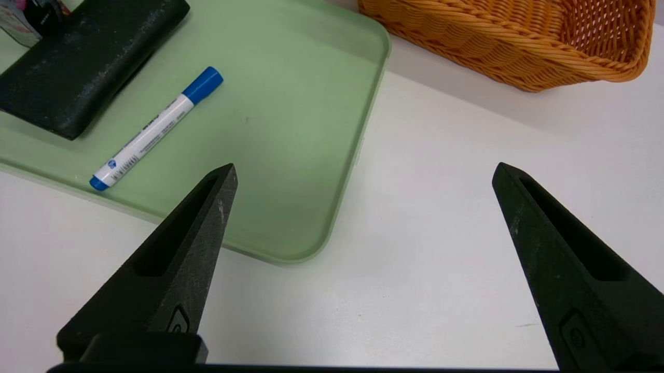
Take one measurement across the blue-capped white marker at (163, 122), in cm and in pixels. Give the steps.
Real size ≈ 14.4 cm
Edge pixels: (94, 188), (218, 71)
Size in pixels = √((218 − 94)² + (188 − 71)²) = 170 px
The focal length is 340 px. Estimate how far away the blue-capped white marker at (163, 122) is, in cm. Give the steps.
Distance = focal length × real size / size in pixels = 340 × 14.4 / 170 = 28.8 cm
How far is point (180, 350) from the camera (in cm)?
5.5
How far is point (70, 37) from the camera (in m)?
0.273
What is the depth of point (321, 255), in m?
0.292
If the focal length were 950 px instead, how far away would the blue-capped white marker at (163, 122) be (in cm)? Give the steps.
Distance = focal length × real size / size in pixels = 950 × 14.4 / 170 = 80.5 cm
